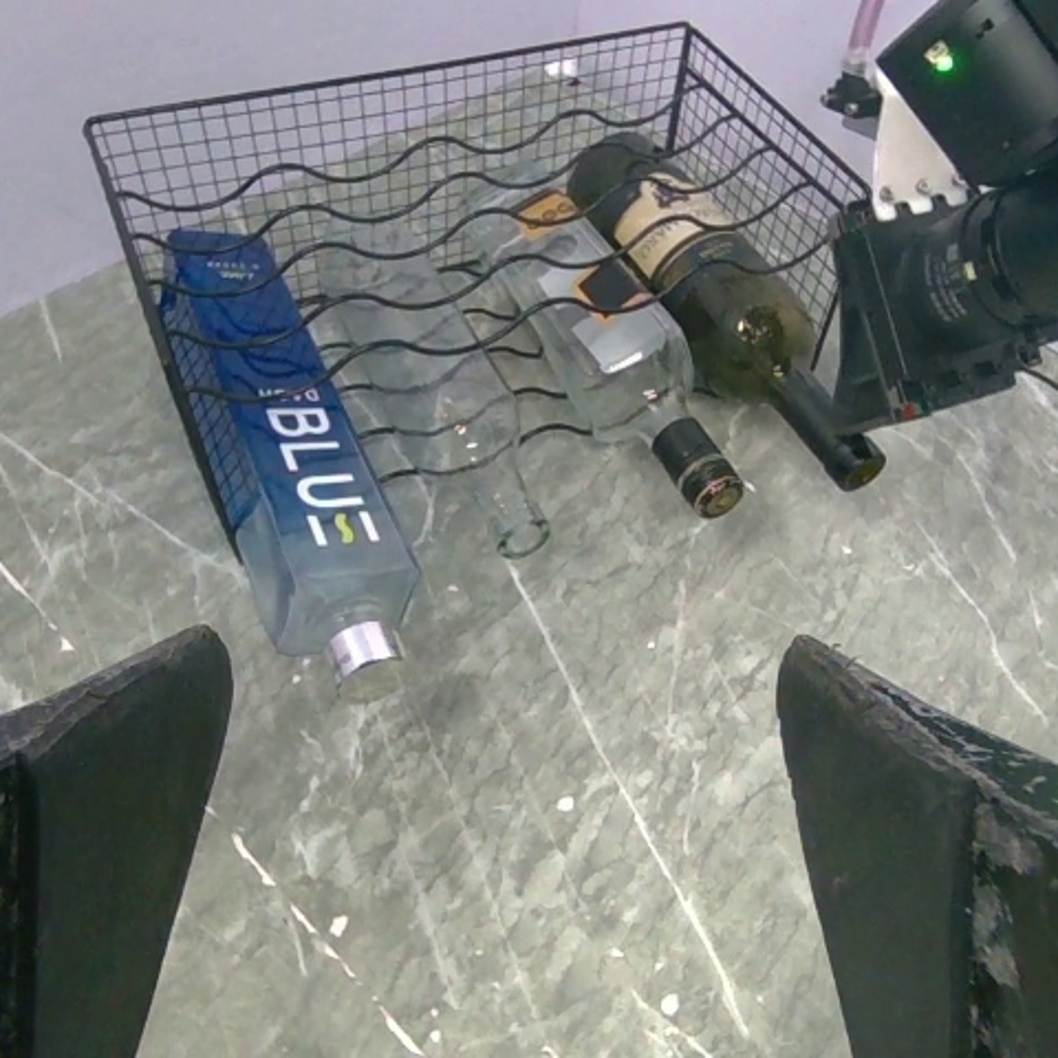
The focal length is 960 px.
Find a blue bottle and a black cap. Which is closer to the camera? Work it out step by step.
Blue bottle: at (325, 549), depth ≈ 41.6 cm
Black cap: at (702, 472), depth ≈ 48.6 cm
Comparison: 41.6 < 48.6
Answer: blue bottle
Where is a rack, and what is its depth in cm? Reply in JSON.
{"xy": [285, 164], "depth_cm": 71.2}
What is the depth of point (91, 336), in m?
0.606
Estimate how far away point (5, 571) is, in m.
0.495
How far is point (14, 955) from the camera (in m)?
0.088
